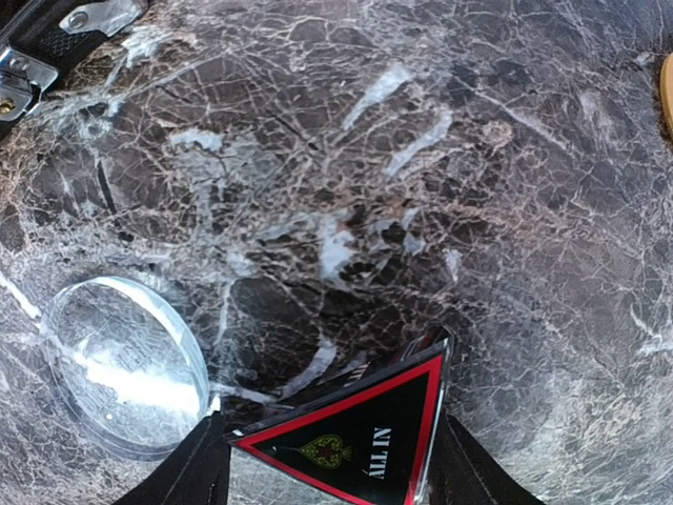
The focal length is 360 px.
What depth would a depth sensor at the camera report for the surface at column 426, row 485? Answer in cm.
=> Roughly 8.3 cm.
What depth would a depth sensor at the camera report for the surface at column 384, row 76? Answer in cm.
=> Roughly 8.4 cm.
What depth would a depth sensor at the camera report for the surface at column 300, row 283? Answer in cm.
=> Roughly 9.2 cm.
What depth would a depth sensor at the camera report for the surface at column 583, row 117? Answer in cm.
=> Roughly 8.2 cm.
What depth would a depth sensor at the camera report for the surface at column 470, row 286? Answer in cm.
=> Roughly 9.0 cm.
